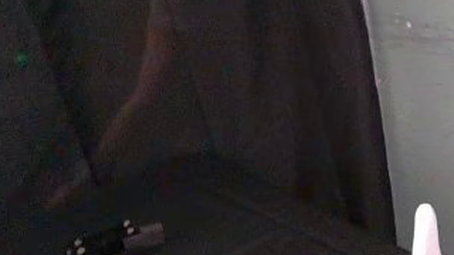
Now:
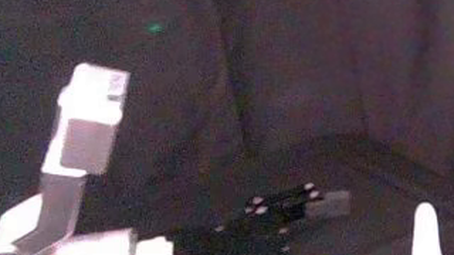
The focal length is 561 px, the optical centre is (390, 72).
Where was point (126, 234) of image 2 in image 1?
out of view
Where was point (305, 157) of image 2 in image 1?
[153, 183]
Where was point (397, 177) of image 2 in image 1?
[236, 194]
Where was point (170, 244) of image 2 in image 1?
out of view
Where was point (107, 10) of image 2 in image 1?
out of view
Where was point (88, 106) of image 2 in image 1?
out of view
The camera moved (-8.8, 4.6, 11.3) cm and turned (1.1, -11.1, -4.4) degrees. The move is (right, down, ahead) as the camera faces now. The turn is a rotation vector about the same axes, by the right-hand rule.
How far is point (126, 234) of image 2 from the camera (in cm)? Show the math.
Match in image 1: out of view, so can't triangulate
Depth by eye ~ 35.7 cm
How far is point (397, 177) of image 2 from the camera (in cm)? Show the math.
Match in image 1: (236, 194)
Lens distortion: small
Without the rotation = (236, 194) rotated by (-1.1, 11.1, 4.4) degrees = (339, 193)
Parallax in x = 339 - 397 = -58 px
Pixels from centre = 339 - 390 = -51 px
Depth = (focal length * move right - pixels from centre * move ahead) / parallax = (561 * (-8.8) - (-51) * 11.3) / (-58) = (-4936.8 - (-576.3)) / (-58) = -4360.5 / (-58) = 75.2 cm
